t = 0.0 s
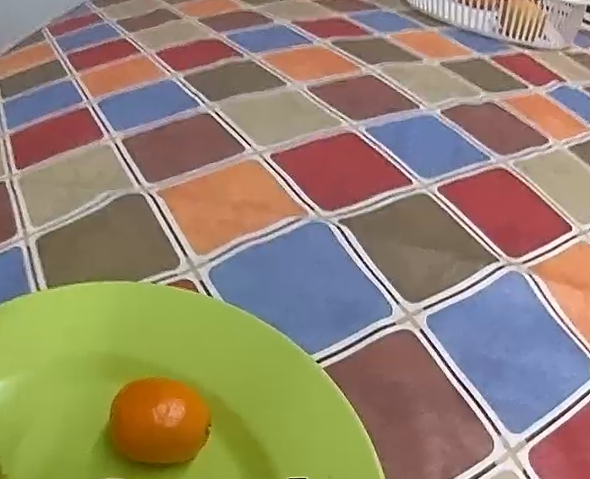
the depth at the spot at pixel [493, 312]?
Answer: Roughly 9.4 inches.
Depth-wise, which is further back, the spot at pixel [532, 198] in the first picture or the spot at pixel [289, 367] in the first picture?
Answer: The spot at pixel [532, 198] in the first picture.
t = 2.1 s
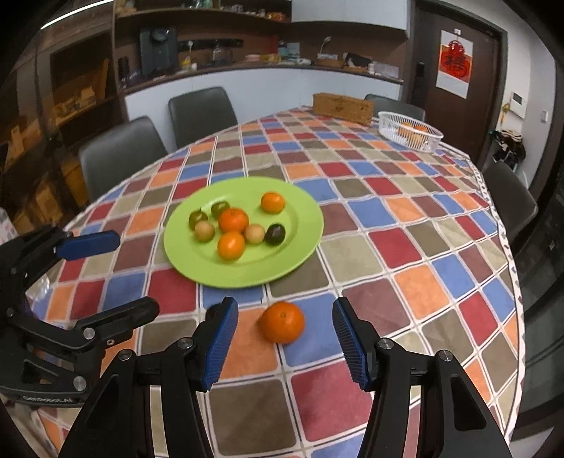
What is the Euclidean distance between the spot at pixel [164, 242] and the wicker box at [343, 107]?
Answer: Roughly 32.9 inches.
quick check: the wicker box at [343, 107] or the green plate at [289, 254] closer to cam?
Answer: The green plate.
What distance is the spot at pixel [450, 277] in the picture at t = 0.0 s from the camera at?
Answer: Roughly 10.0 inches.
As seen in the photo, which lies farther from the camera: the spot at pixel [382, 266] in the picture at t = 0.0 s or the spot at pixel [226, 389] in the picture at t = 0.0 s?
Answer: The spot at pixel [382, 266] in the picture at t = 0.0 s.
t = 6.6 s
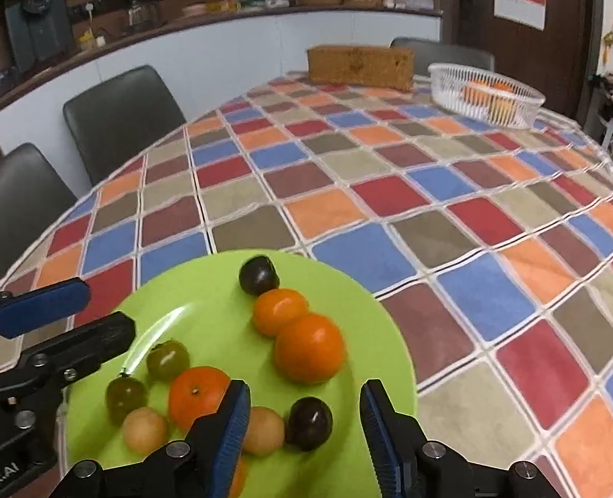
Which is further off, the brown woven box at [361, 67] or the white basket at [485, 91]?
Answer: The brown woven box.
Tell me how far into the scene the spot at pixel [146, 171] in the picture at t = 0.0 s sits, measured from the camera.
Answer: Roughly 12.5 inches.
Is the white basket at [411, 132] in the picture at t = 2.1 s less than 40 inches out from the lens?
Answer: Yep.
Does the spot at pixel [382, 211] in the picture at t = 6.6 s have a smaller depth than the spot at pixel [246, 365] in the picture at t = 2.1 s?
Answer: Nope.
